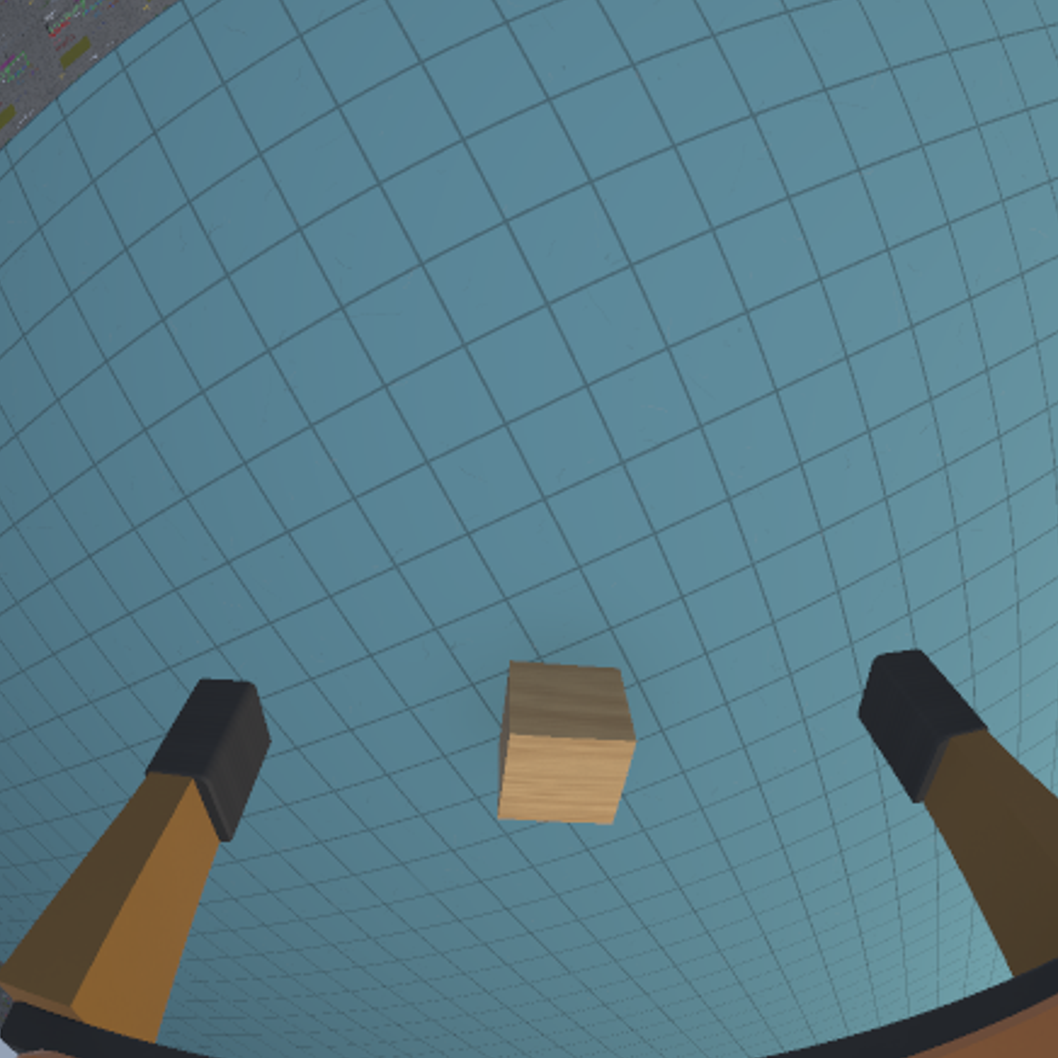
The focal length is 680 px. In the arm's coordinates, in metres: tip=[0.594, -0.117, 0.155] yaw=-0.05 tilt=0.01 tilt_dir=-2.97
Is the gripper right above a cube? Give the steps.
Cube: pixel (564, 743)
Spot straight below the gripper: (543, 471)
Offset right in the image ≈ 0.005 m
Offset up in the image ≈ -0.081 m
Image right, in the arm's axes = (cos(yaw), sin(yaw)) = (cos(-0.05), sin(-0.05)) = (0.999, -0.050)
Image up, in the arm's axes = (-sin(yaw), cos(yaw)) = (0.050, 0.999)
Move = offset right * image right + offset up * image up = 0.005 * (0.999, -0.050) + (-0.081) * (0.050, 0.999) = (0.001, -0.081) m
Goal = tip + move = (0.594, -0.117) + (0.001, -0.081) = (0.595, -0.198) m
Length of the move = sqrt(0.001^2 + (-0.081)^2) = 0.081 m
Lined up (within 0.02 m)? 0.081 >= 0.02, so no
